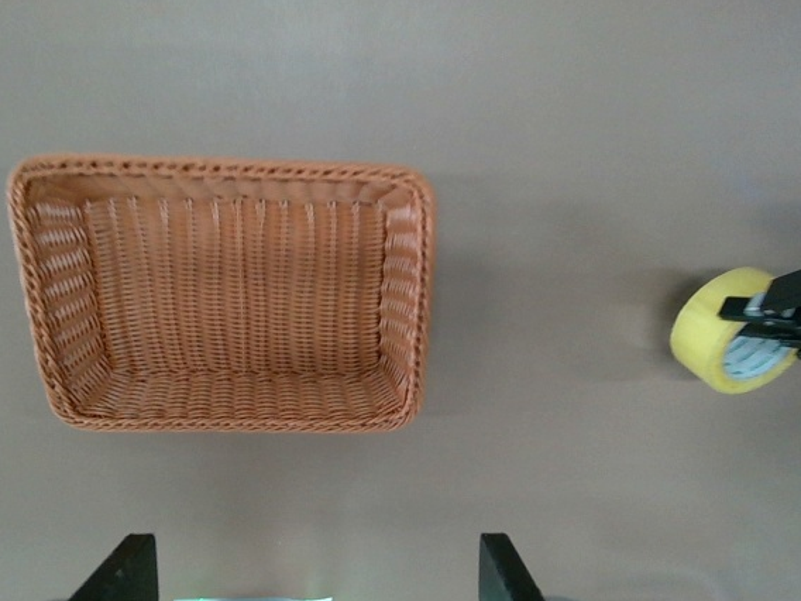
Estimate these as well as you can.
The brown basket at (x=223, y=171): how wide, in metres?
approximately 0.236 m

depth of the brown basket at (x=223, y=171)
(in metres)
approximately 0.424 m

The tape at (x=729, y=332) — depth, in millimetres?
approximately 481 mm

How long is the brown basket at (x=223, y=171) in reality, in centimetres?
approximately 33.6 cm

